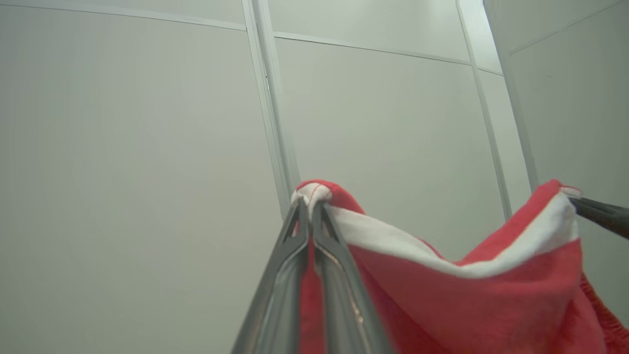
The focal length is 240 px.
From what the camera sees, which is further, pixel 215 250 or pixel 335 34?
pixel 335 34

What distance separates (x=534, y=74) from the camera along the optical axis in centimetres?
78.1

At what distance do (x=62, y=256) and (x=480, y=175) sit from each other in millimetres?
1325

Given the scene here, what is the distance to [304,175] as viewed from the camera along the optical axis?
631 mm

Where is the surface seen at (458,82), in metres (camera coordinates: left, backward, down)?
(-0.607, -1.013, -0.445)

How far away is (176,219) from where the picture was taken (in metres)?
0.483

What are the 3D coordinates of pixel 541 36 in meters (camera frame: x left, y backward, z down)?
(-0.735, -0.744, -0.491)

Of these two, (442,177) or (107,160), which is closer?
(107,160)

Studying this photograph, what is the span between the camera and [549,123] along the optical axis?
2.574 feet

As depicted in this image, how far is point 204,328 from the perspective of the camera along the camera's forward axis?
1.594ft

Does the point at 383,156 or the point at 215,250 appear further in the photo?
the point at 383,156

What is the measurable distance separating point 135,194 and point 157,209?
0.151 feet

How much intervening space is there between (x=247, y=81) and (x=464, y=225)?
3.035ft

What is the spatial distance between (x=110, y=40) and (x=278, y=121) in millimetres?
365

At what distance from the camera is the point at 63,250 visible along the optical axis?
1.288ft

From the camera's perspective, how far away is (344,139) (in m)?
0.710

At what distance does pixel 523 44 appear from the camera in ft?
2.581
